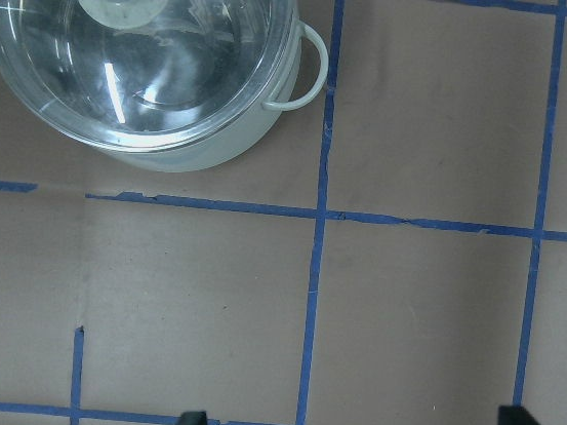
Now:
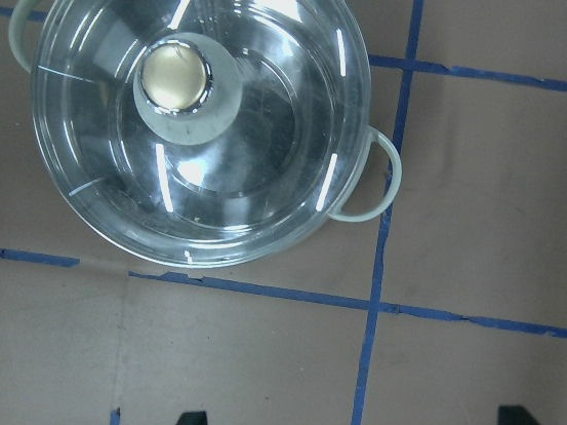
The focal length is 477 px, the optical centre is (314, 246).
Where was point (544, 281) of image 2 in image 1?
[476, 183]
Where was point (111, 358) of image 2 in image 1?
[72, 278]
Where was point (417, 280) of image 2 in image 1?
[360, 188]
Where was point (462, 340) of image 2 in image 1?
[405, 242]
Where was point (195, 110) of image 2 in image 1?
out of view
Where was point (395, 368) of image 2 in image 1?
[343, 271]
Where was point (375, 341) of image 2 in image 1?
[324, 247]
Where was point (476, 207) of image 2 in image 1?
[410, 117]
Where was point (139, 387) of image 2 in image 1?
[101, 304]
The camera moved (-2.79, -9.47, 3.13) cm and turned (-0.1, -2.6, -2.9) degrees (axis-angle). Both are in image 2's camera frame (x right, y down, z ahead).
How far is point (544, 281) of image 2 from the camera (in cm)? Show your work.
Same point in image 1: (476, 183)
Lens distortion: small
Without the rotation = (476, 183) rotated by (0.1, 2.6, 2.9) degrees = (504, 190)
Shift in y = 190 − 281 = -91 px
Pixels from centre = 190 − 246 = -56 px
Depth = (focal length × move down − pixels from centre × move ahead) / shift = (477 × (-9.47) − (-56) × 3.13) / (-91) = (-4517.19 − (-175.28)) / (-91) = -4341.91 / (-91) = 47.7 cm
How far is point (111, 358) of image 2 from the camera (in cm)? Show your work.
Same point in image 1: (72, 278)
Lens distortion: small
Without the rotation = (72, 278) rotated by (0.1, 2.6, 2.9) degrees = (97, 265)
Shift in y = 265 − 358 = -93 px
Pixels from centre = 265 − 246 = 19 px
Depth = (focal length × move down − pixels from centre × move ahead) / shift = (477 × (-9.47) − 19 × 3.13) / (-93) = (-4517.19 − 59.47) / (-93) = -4576.66 / (-93) = 49.2 cm
